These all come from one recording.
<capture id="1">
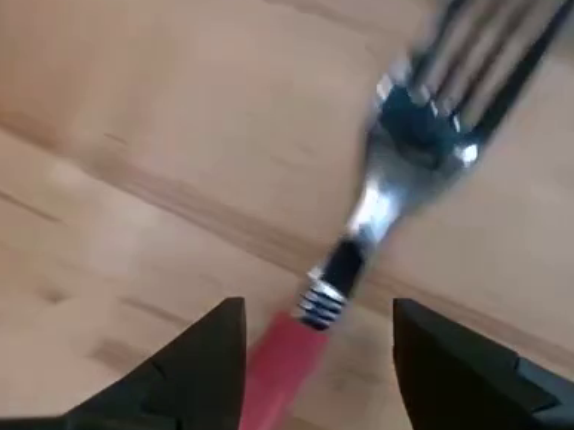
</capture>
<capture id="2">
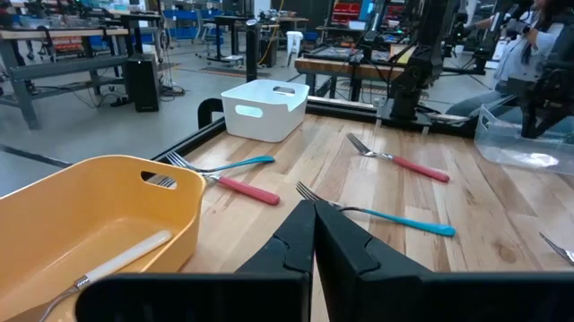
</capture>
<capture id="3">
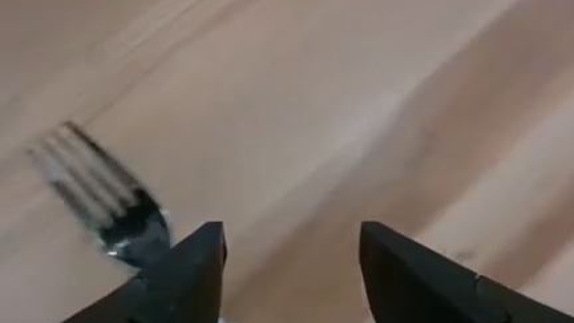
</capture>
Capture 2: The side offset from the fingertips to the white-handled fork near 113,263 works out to 18 cm left.
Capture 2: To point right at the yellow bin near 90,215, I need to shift 22 cm left and 10 cm down.
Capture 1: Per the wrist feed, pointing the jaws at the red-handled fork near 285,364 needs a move down.
